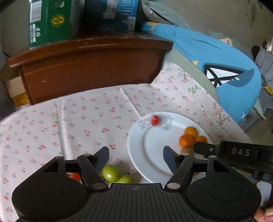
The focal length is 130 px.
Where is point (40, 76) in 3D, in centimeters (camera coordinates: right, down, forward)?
(-26.6, -11.5, 26.3)

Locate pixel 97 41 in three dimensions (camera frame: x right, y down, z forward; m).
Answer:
(-0.099, -0.191, 0.268)

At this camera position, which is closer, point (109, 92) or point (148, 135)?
point (148, 135)

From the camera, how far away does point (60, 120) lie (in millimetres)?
281

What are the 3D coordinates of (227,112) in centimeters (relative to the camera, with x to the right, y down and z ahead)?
(22.3, -1.2, 25.4)

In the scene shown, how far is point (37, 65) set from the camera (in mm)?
238

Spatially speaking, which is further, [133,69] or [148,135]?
[133,69]

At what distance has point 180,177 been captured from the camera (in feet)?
0.222

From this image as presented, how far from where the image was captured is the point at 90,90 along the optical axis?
37.4cm

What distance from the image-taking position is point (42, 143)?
22.7 cm

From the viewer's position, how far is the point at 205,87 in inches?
11.81

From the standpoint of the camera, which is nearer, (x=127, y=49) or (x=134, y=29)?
(x=127, y=49)

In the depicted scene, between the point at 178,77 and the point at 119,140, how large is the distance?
266 millimetres

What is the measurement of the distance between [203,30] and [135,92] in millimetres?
871

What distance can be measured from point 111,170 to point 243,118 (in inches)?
12.73

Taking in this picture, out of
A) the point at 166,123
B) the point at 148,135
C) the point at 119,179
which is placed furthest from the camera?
the point at 166,123

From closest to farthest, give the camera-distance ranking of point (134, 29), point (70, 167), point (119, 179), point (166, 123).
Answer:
point (70, 167) < point (119, 179) < point (166, 123) < point (134, 29)

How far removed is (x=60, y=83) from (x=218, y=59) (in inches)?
16.93

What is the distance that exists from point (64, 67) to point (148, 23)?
0.417 metres

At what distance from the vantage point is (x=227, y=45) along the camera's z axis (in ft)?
0.716

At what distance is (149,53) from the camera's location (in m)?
0.377

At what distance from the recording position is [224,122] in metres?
0.267

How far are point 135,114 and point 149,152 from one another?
119mm
